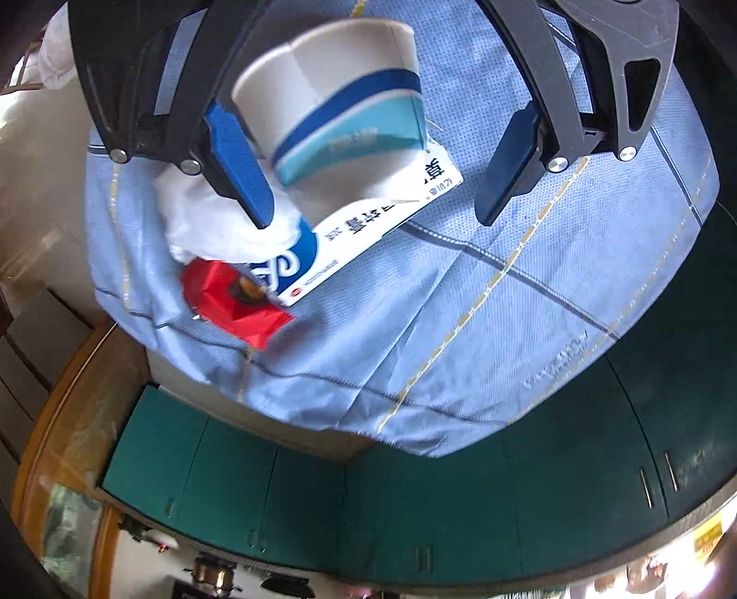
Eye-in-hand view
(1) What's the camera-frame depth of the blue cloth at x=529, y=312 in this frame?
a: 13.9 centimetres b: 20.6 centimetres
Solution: b
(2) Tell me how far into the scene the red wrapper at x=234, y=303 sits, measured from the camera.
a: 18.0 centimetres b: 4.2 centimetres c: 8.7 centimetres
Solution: a
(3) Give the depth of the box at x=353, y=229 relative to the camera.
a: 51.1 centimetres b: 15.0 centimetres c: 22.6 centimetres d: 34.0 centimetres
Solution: b
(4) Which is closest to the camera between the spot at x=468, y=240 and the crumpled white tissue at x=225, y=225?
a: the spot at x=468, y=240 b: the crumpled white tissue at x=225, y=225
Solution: b
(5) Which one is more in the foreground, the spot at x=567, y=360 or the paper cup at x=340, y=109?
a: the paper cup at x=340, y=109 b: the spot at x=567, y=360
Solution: a
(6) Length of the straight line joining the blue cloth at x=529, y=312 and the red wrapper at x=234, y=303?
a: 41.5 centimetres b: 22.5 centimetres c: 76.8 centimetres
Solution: b
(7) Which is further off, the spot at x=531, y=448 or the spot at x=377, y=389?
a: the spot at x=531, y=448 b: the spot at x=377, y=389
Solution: a
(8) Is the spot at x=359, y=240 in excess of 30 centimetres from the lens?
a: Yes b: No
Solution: b
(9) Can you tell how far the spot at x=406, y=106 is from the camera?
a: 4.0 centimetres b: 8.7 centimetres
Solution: b
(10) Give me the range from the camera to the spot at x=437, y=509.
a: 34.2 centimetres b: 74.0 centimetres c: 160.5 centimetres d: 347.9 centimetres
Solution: b
